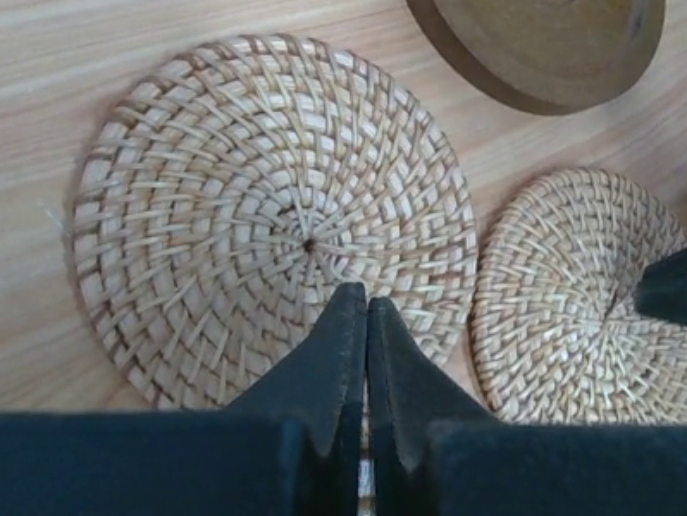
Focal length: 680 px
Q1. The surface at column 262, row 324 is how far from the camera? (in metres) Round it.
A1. Approx. 0.17 metres

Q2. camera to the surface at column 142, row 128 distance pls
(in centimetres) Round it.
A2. Approx. 16 centimetres

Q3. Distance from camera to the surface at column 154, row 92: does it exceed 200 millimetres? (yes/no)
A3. No

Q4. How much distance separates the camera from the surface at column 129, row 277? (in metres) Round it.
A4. Approx. 0.16 metres

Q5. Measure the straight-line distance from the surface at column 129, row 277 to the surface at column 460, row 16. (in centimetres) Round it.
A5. Approx. 12 centimetres

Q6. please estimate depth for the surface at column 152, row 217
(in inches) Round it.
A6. Approx. 6 inches

